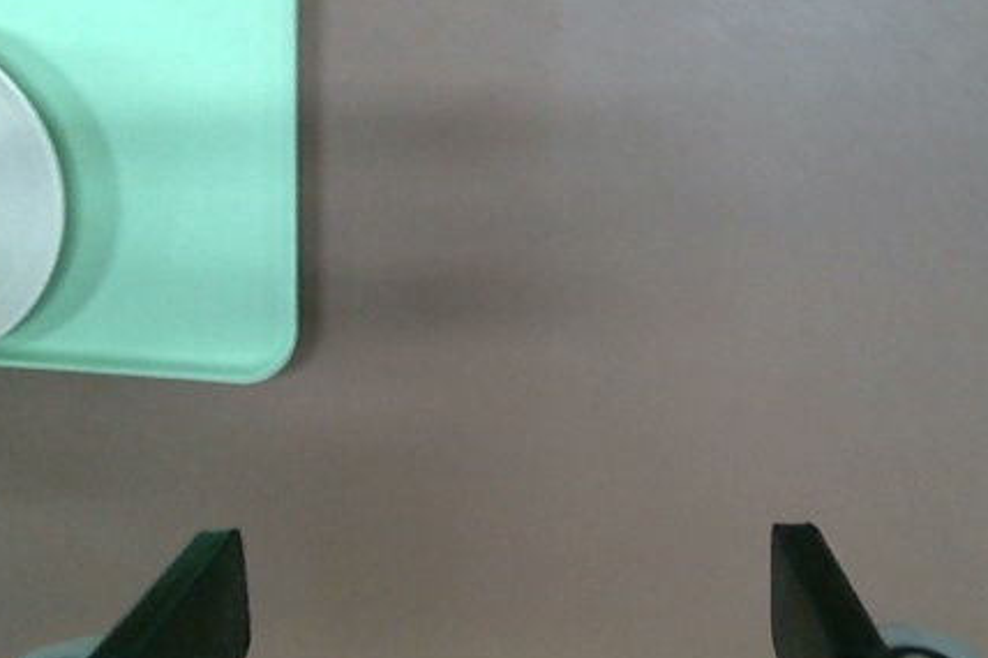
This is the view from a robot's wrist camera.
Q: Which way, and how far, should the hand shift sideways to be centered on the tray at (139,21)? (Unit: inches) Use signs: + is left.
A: 8.9
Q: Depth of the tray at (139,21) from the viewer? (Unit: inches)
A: 19.5
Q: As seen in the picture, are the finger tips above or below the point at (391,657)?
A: above
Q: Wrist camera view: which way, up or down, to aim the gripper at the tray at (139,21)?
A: up
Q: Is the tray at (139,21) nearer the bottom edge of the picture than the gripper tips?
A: no
